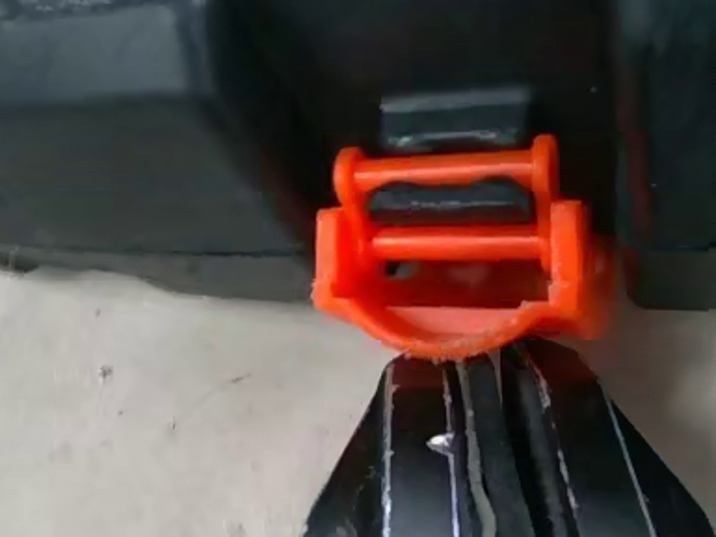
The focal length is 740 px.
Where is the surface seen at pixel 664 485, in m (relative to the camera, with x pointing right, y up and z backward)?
(0.027, -0.019, -0.064)

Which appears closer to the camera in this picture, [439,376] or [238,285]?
[439,376]

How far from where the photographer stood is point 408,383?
7.9 centimetres

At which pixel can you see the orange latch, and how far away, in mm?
(458, 246), 73 mm

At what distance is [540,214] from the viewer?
2.76 inches

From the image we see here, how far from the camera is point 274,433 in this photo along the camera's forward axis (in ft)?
0.395

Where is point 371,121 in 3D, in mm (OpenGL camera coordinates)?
(2, 16, -81)

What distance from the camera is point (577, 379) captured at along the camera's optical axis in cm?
7.7

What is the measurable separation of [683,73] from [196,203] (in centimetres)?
5.4

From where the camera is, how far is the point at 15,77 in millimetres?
77

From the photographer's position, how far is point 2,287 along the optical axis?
163 millimetres

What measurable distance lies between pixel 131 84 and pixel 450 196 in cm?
3.2

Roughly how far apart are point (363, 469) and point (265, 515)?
0.053 metres

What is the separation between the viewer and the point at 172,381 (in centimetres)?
13.3

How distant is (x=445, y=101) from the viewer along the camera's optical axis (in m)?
0.075

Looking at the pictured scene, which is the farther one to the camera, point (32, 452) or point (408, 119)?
point (32, 452)

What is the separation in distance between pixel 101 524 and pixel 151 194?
69 millimetres

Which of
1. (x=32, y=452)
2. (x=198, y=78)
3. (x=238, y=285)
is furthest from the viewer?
(x=32, y=452)
